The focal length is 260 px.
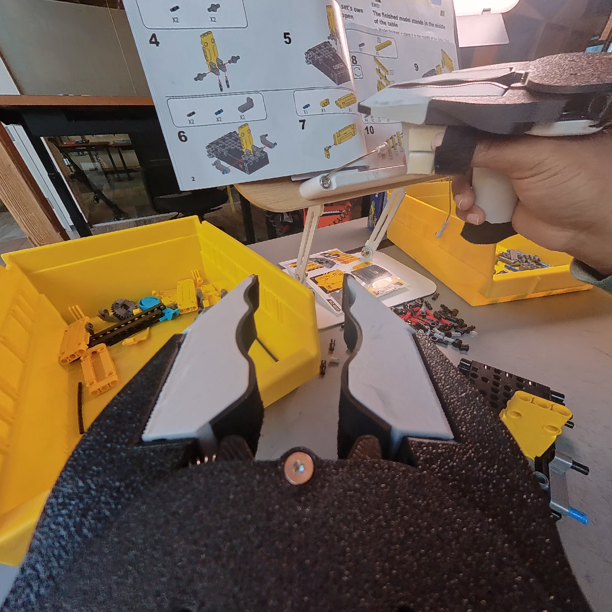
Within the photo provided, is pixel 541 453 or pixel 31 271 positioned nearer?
pixel 541 453

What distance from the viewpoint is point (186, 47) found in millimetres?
182

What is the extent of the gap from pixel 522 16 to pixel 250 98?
2.542ft

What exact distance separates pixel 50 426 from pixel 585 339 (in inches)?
20.56

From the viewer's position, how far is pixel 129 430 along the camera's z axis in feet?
0.204

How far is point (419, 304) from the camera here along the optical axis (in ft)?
1.131

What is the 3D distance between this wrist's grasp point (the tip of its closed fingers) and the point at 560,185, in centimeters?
17.0

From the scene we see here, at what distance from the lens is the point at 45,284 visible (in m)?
0.307

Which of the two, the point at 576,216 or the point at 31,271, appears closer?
the point at 576,216

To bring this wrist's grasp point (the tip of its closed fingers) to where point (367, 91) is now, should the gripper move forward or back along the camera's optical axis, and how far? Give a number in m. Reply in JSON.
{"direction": "forward", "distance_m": 0.104}

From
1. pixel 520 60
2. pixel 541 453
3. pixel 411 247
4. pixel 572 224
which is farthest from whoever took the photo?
pixel 520 60

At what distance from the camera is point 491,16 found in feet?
1.688

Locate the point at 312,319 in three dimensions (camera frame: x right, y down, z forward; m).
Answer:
(0.005, 0.011, 0.203)

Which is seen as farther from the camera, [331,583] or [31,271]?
[31,271]

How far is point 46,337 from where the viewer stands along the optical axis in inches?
10.46

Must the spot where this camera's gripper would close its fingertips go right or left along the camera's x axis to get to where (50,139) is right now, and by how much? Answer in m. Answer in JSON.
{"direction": "left", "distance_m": 2.655}

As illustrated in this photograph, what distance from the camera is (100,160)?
387.5cm

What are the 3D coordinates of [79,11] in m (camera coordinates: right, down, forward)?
(-2.027, -2.628, 2.295)

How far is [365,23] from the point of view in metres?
0.254

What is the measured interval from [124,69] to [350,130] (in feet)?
12.215

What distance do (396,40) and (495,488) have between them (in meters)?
0.389

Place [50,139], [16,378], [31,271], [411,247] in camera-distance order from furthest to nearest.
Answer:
[50,139] → [411,247] → [31,271] → [16,378]

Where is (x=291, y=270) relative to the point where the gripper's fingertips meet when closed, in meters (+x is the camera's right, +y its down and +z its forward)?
(-0.024, -0.044, 0.274)

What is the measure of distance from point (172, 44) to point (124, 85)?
12.013 feet

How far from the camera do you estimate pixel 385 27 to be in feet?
0.873

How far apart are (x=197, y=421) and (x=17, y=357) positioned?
25.1cm

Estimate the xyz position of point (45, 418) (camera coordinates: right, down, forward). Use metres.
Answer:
(-0.202, 0.088, 0.199)
